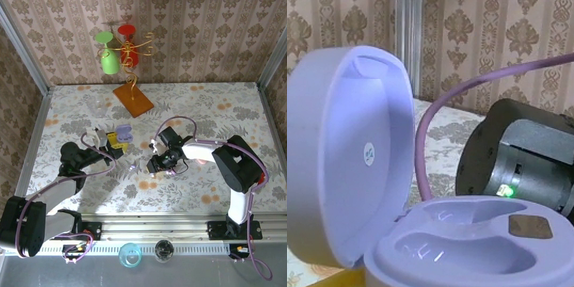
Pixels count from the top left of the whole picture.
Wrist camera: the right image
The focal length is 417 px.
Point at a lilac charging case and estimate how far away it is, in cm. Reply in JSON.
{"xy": [469, 274], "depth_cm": 5.9}
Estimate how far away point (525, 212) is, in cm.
9.3
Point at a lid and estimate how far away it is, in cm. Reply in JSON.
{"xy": [341, 156], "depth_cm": 7.9}
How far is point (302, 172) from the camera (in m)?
0.057
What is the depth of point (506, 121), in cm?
23.3
